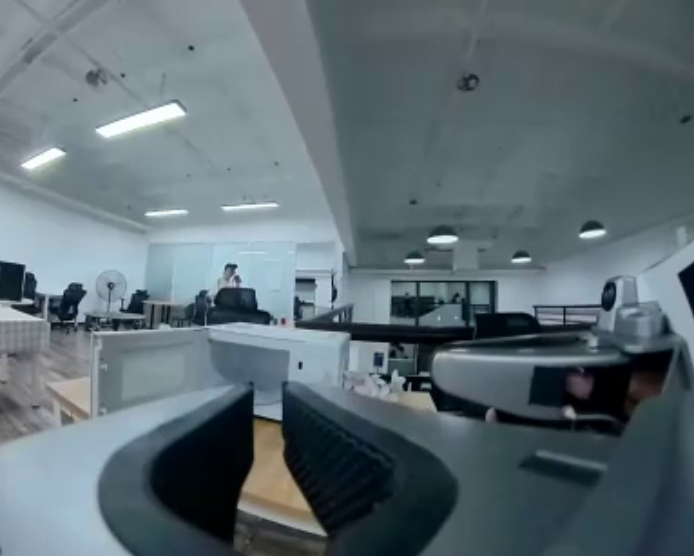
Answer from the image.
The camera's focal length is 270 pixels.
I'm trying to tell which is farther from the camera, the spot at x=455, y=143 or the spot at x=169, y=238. The spot at x=169, y=238
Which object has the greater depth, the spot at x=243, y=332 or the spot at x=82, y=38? The spot at x=82, y=38
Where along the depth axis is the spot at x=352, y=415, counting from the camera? 0.08 m
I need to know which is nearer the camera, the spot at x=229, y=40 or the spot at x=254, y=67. The spot at x=229, y=40
